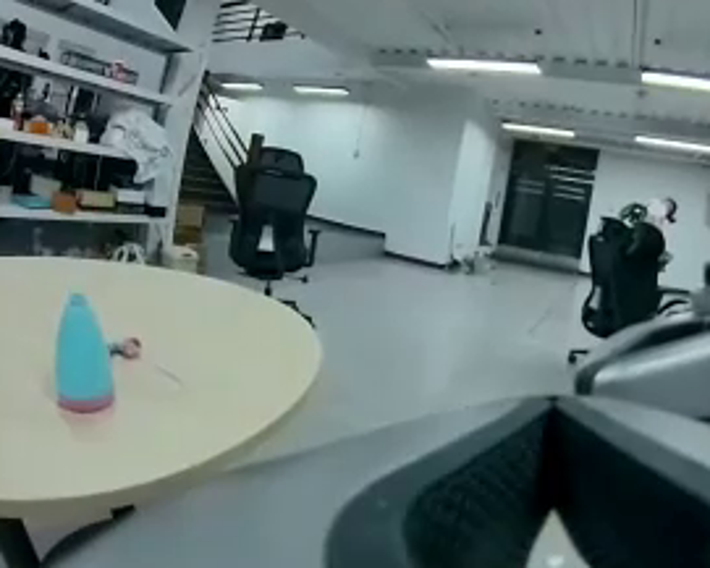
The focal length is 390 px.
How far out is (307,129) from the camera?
6.78 meters

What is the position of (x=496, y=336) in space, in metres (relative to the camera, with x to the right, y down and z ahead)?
(1.178, 0.487, 3.335)

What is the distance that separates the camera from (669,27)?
2.03 metres

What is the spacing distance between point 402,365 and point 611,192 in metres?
3.86

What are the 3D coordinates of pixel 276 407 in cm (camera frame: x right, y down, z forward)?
(-12.4, 18.5, 65.1)

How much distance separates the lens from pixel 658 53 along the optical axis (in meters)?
2.48

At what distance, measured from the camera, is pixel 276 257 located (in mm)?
2794

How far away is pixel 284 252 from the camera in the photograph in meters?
2.82

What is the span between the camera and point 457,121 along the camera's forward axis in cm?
524.2

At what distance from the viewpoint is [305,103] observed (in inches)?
264.57

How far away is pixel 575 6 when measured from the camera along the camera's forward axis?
7.630 ft

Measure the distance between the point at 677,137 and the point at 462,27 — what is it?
3.15 metres

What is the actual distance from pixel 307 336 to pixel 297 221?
75.34 inches

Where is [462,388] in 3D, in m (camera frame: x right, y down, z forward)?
(0.633, 0.677, 2.480)

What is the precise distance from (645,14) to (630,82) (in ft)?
3.68

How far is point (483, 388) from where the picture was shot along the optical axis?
246.3cm

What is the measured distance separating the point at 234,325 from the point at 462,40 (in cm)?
412.1

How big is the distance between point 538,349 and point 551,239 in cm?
276.2
